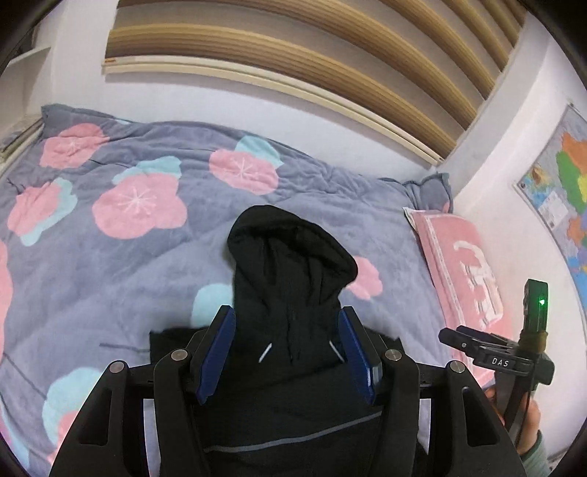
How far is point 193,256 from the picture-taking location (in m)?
0.417

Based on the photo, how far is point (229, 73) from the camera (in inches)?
19.01

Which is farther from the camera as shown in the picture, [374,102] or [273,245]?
[374,102]

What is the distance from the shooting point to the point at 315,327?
0.403m

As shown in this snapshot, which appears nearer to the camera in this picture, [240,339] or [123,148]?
[240,339]

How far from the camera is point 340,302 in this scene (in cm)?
46.5

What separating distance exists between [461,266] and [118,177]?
1.065 m

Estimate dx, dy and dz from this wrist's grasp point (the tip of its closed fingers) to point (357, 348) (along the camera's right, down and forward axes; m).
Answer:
(0.027, 0.003, -0.049)

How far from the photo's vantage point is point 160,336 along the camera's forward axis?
284mm

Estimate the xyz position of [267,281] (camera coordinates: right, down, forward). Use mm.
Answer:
(-39, 56, 406)

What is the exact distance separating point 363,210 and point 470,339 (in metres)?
0.603

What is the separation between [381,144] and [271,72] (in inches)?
19.55

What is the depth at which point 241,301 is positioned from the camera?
372mm

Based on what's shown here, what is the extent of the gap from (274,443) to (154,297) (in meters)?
0.310

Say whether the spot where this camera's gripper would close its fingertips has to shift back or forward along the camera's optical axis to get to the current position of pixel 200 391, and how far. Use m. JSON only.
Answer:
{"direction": "back", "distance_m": 0.070}

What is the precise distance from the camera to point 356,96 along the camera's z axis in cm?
58.2

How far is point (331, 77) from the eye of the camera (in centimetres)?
52.7

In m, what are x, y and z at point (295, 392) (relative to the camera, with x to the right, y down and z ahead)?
(0.012, 0.231, 0.322)

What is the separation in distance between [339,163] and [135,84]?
0.810 meters

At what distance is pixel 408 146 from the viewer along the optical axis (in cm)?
73.8

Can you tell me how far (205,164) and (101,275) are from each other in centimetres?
40.1

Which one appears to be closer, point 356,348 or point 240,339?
point 356,348

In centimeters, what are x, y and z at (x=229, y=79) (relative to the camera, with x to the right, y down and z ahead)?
(-16.9, -49.4, 50.0)

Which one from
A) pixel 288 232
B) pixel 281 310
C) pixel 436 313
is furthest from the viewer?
pixel 436 313

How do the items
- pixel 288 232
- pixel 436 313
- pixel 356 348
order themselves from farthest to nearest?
pixel 436 313
pixel 288 232
pixel 356 348

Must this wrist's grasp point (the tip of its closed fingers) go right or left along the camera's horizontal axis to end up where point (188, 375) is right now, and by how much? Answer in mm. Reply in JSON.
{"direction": "left", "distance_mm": 34}

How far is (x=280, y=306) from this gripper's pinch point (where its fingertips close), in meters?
0.267
